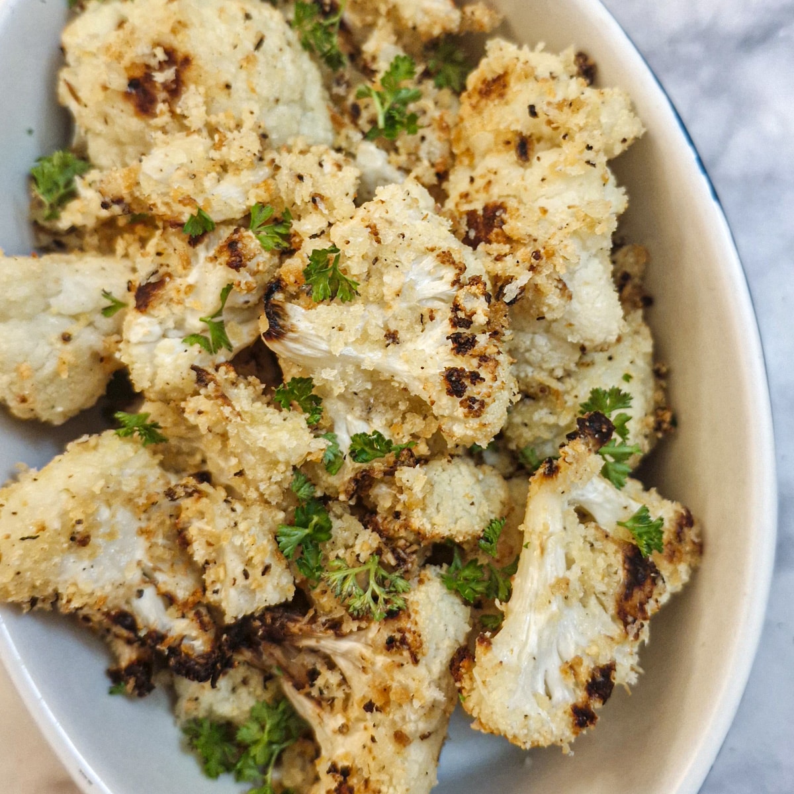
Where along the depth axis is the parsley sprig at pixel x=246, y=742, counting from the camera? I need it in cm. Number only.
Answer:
23.5
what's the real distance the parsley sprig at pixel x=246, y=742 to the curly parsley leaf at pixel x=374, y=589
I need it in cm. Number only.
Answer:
5.2
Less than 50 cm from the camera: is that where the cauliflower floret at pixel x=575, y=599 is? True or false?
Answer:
true
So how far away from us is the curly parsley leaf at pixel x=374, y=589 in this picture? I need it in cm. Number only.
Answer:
21.5
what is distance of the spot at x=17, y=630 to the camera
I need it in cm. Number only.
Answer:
21.3
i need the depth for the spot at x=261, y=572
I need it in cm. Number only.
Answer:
21.4
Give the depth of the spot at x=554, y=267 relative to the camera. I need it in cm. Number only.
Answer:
21.3
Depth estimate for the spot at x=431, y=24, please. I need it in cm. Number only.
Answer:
23.5
